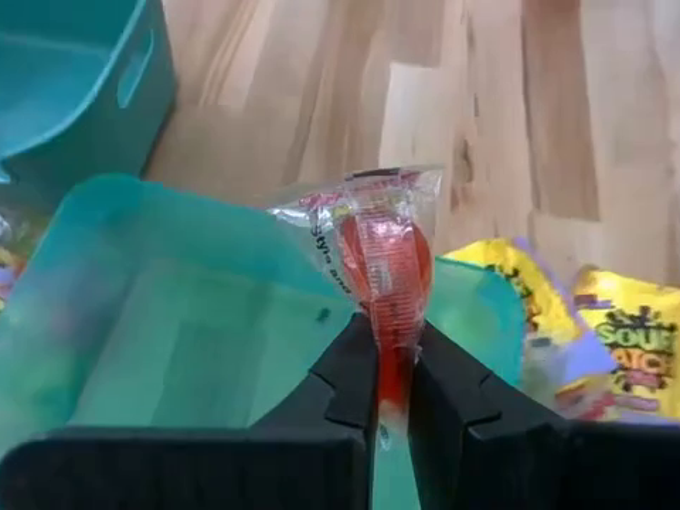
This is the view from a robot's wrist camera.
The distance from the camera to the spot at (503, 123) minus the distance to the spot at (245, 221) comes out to 0.085 m.
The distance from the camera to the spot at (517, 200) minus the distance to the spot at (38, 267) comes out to 0.071 m.
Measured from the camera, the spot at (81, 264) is 0.215 m away.
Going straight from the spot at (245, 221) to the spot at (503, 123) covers 0.181 m.
